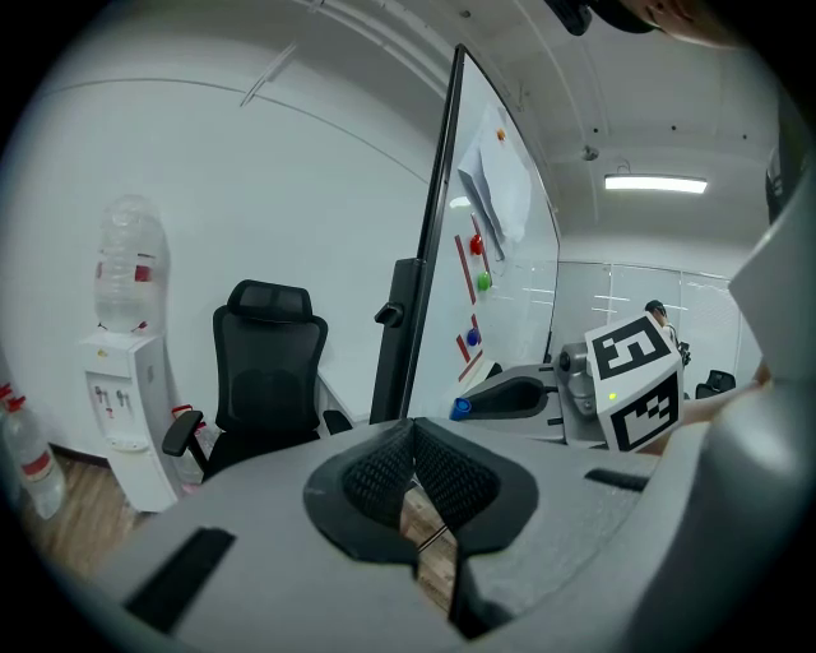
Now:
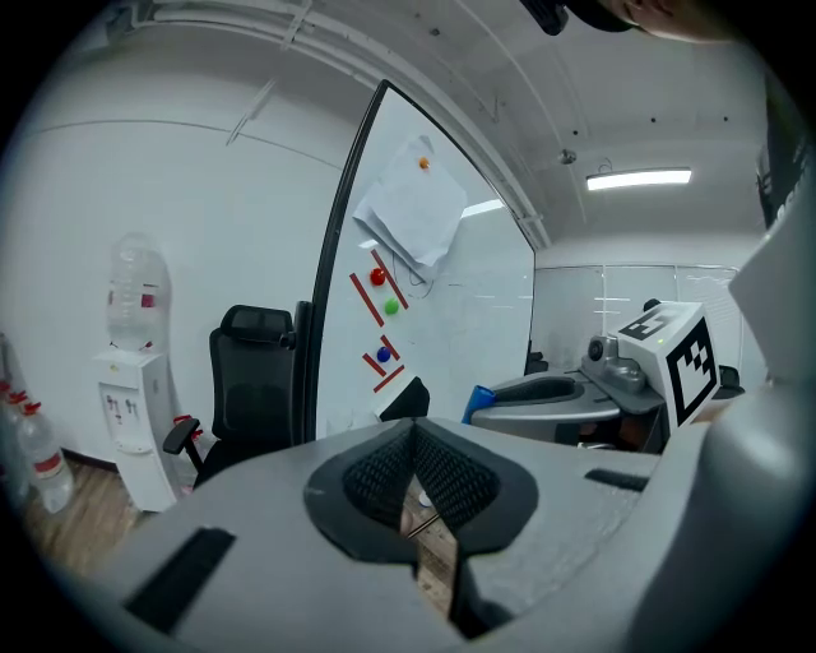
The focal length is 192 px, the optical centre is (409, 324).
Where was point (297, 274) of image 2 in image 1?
[314, 250]
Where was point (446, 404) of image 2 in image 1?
hidden
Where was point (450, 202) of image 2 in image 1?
[521, 178]
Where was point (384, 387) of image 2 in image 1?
[466, 375]
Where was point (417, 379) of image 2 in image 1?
[497, 366]
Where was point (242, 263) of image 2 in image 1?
[253, 234]
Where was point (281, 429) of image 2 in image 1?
[293, 420]
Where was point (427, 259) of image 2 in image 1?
[511, 234]
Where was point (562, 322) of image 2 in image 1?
[567, 316]
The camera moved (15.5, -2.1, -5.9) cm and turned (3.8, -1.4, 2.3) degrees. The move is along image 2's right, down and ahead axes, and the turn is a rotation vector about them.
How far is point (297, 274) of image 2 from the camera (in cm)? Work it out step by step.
Same point in image 1: (314, 250)
Lens distortion: too large to triangulate
Depth ≈ 99.9 cm
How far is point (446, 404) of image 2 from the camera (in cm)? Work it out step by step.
Same point in image 1: hidden, so can't triangulate
Depth ≈ 51.0 cm
